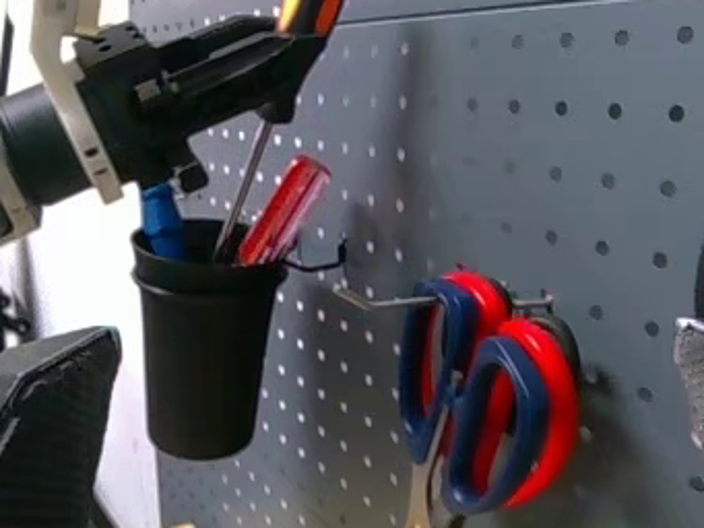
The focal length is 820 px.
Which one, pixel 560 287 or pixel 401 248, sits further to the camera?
pixel 401 248

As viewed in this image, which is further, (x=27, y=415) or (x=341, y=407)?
(x=341, y=407)

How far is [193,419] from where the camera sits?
1.460 feet

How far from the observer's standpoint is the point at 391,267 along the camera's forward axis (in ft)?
1.38

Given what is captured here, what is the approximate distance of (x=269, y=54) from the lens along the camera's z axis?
366 mm

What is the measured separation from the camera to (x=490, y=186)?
35.2 cm

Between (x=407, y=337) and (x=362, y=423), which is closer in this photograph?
(x=407, y=337)

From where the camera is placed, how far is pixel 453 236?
377 millimetres

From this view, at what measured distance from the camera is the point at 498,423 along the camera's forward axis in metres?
0.31

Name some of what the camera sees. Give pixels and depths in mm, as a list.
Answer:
- black cup (207, 351): 422 mm
- red-handled screwdriver (281, 211): 417 mm

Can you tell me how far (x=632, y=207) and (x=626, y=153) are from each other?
0.75 inches

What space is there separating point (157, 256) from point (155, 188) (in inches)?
1.48

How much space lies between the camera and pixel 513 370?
0.973ft

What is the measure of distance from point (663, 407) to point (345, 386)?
0.707 ft

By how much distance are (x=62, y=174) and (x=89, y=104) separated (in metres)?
0.04

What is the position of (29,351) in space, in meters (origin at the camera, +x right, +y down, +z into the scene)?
(-0.034, 0.009, 0.086)

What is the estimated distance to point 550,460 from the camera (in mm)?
310

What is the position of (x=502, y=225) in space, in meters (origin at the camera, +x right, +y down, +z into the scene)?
(0.063, -0.016, 0.349)
